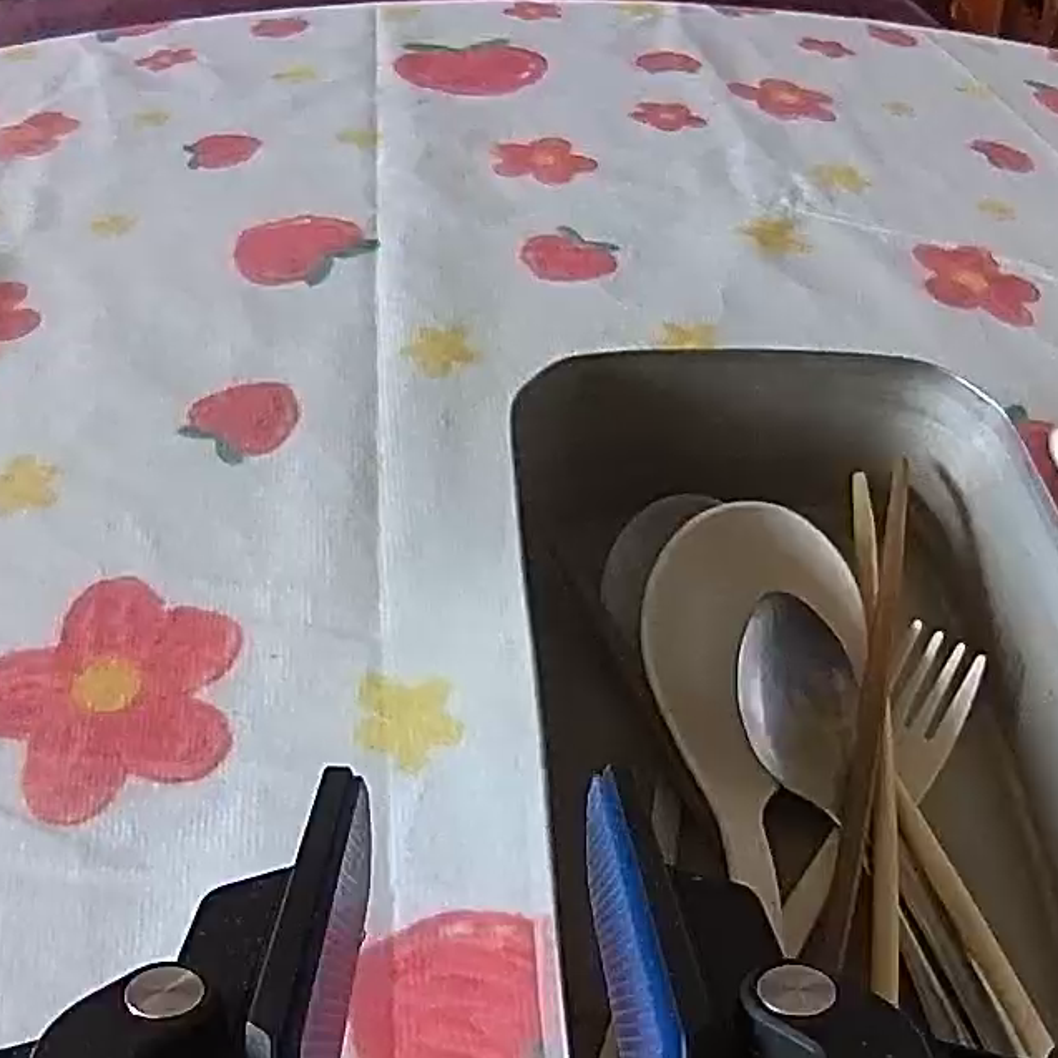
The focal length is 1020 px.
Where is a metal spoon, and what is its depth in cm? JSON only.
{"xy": [793, 686], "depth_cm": 20.2}
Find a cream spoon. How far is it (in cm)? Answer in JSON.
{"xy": [726, 612], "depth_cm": 20.9}
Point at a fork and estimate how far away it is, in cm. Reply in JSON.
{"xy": [932, 751], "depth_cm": 21.1}
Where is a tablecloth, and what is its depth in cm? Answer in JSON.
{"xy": [153, 412], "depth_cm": 30.2}
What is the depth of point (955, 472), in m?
0.241
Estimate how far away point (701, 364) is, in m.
0.236
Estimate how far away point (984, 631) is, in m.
0.235
